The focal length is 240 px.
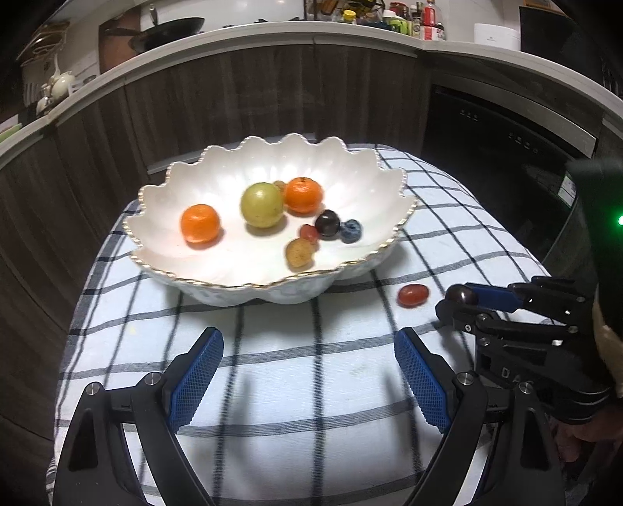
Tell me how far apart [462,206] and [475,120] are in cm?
42.5

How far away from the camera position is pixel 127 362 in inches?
5.74

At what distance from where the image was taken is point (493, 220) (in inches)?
10.30

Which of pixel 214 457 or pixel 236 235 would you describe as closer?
pixel 214 457

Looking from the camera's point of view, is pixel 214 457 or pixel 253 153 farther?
pixel 253 153

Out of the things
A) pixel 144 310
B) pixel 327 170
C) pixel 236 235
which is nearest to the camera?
pixel 144 310

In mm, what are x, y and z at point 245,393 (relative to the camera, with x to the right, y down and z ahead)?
(-42, 86, 140)

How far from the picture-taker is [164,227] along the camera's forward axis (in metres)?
0.218

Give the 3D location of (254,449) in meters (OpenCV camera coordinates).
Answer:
(-0.033, 0.113, 0.112)

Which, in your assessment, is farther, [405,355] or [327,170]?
[327,170]

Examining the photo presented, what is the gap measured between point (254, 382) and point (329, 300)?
0.089m

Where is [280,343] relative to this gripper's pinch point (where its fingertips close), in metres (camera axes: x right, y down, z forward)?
(-0.020, 0.022, 0.038)

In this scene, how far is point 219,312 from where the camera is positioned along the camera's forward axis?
0.187 meters

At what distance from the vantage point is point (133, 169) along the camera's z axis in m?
0.605

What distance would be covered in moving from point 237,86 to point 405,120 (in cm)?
57.2

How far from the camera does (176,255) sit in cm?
21.0

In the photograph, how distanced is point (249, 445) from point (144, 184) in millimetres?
859

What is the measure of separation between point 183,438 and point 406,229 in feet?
0.949

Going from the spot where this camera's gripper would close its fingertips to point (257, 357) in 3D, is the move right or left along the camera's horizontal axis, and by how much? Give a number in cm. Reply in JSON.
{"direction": "left", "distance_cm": 3.7}

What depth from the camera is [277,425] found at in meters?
0.124

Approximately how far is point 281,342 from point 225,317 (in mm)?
53

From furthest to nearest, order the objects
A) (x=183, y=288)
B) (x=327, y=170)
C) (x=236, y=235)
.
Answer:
(x=327, y=170) → (x=236, y=235) → (x=183, y=288)

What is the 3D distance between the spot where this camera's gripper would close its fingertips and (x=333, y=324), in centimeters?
5.3

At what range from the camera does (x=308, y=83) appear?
0.559 metres

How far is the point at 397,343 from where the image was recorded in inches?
4.31

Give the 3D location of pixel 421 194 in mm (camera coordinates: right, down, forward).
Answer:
(165, -104, 310)

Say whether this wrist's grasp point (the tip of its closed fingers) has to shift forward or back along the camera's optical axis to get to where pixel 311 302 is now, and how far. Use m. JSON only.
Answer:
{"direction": "forward", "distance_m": 0.064}
